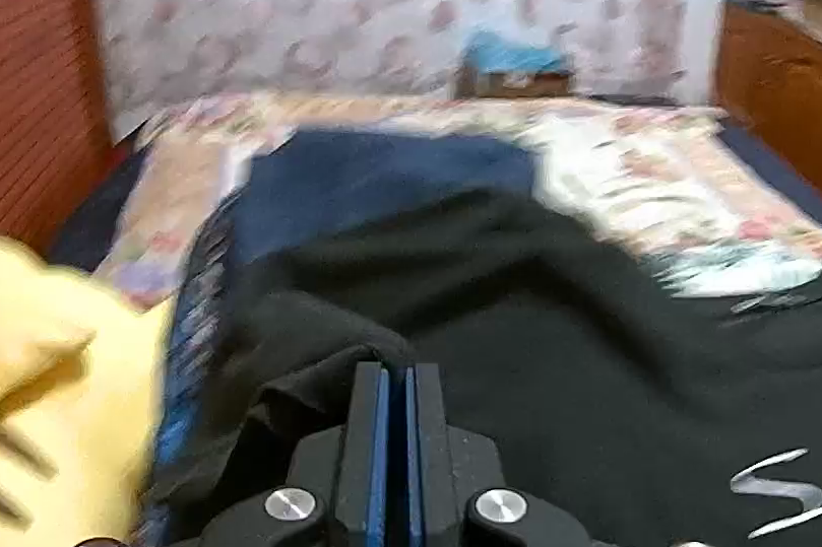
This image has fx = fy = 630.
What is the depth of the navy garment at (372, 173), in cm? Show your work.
Actual span ≈ 15.0 cm
Opposite edges: (234, 207), (503, 141)
Apparent span = √((503 − 234)² + (207 − 141)²) = 277 px
Distance = focal length × actual span / apparent span = 630 × 15.0 / 277 = 34.1 cm
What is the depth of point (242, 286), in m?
0.261
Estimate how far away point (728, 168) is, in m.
1.235
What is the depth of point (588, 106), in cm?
149.9
